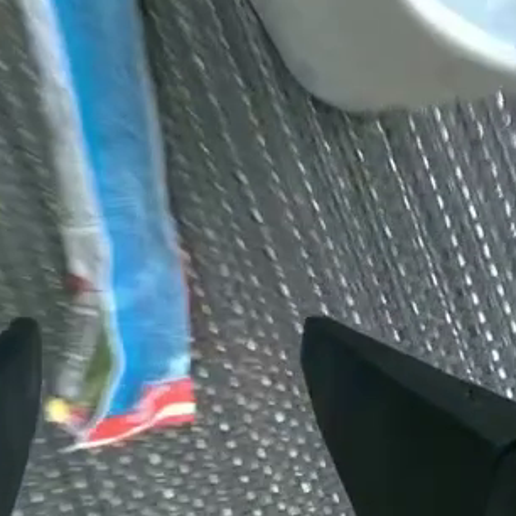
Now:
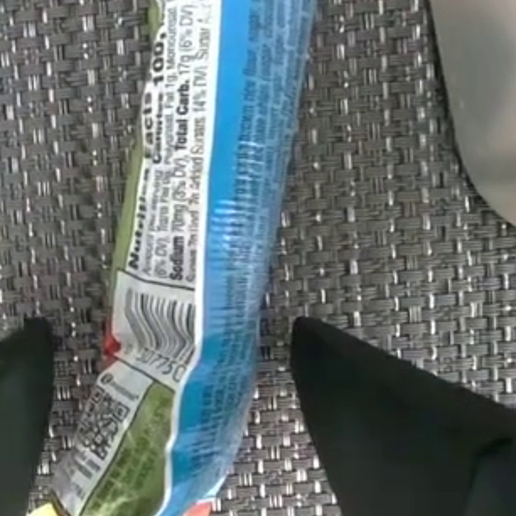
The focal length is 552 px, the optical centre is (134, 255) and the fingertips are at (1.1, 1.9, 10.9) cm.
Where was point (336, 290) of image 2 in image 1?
[235, 199]
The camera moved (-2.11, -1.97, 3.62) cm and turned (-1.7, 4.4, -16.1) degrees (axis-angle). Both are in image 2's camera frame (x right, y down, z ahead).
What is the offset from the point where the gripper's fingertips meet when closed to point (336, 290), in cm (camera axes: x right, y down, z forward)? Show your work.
In image 1: (235, 199)
Lens distortion: small
Without the rotation = (235, 199) rotated by (1.7, -4.4, 16.1) degrees = (206, 207)
Parallax in x = 206 - 336 = -130 px
Pixels from centre = 206 - 134 = 72 px
Depth = (focal length * move right - pixels from centre * move ahead) / parallax = (552 * (-2.11) - 72 * 3.62) / (-130) = (-1164.72 - 260.64) / (-130) = -1425.36 / (-130) = 11.0 cm
Right of the camera = (x - centre x) * depth / focal length = (336 - 134) * 11.0 / 552 = 4.0 cm
Down from the camera = (y - centre y) * depth / focal length = (290 - 255) * 11.0 / 552 = 0.7 cm
From the fingertips = (right, down, depth) - fingertips = (4.0, 0.7, 11.0) - (1.1, 1.9, 10.9) = (2.9, -1.2, 0.1) cm
If I closed now, would that point be between the fingertips? maybe
